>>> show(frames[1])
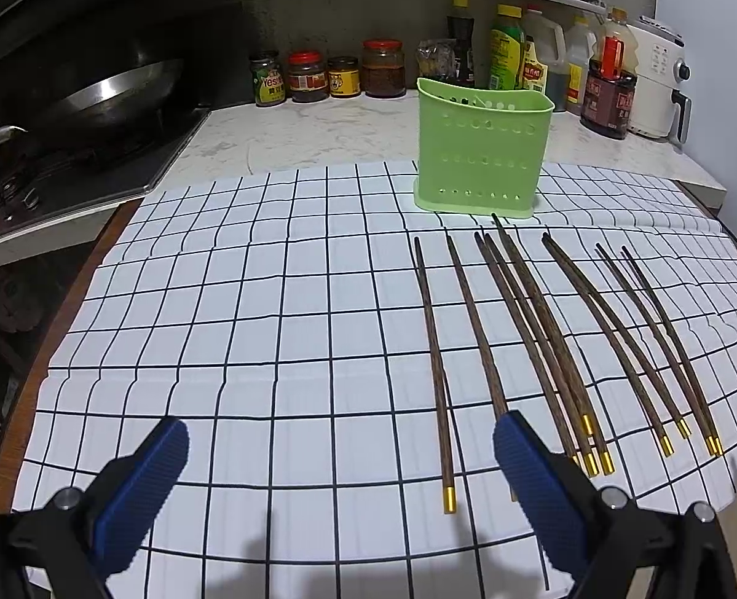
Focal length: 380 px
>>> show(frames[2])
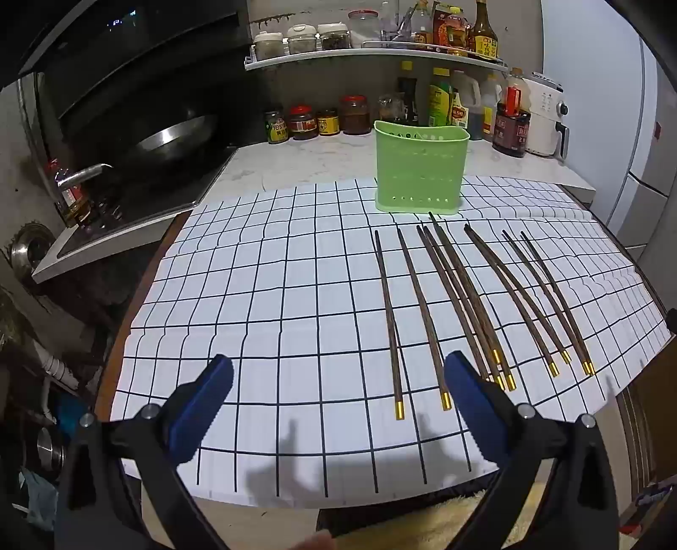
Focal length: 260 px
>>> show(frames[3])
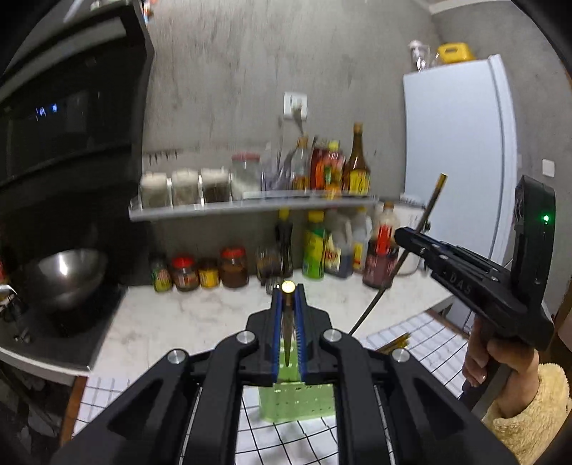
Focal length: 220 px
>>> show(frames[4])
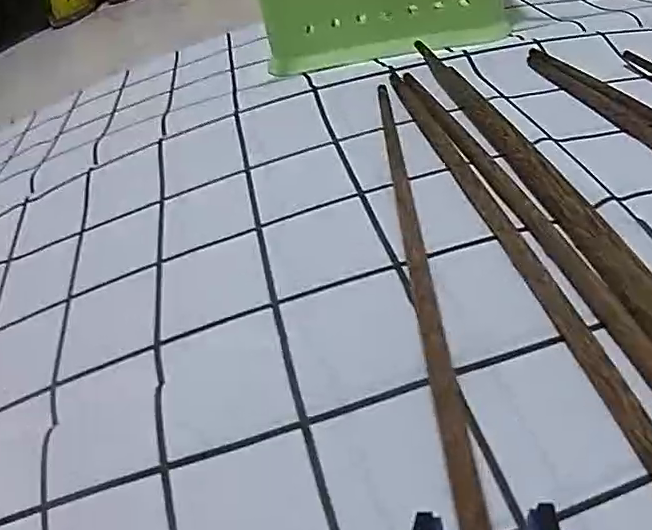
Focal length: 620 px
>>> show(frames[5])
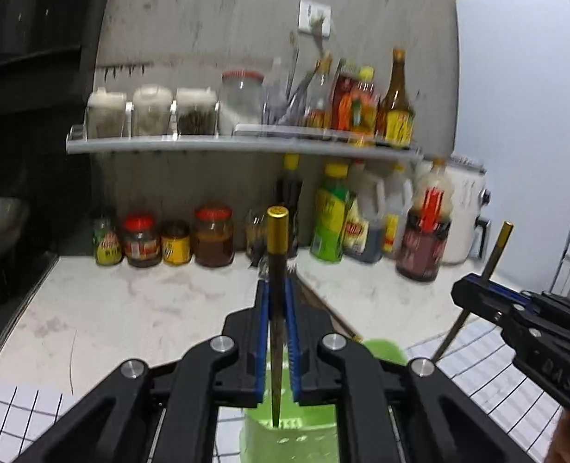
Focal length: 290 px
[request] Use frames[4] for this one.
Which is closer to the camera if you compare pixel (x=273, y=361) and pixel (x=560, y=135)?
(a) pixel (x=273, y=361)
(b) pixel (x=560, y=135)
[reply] a
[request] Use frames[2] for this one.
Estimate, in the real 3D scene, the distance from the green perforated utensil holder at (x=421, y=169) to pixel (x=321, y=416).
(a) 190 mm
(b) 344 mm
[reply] b
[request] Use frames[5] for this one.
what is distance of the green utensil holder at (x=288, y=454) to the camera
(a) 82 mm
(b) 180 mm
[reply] b
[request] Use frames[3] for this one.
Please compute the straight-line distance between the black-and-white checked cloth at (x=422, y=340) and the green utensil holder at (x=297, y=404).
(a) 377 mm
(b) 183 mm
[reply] a
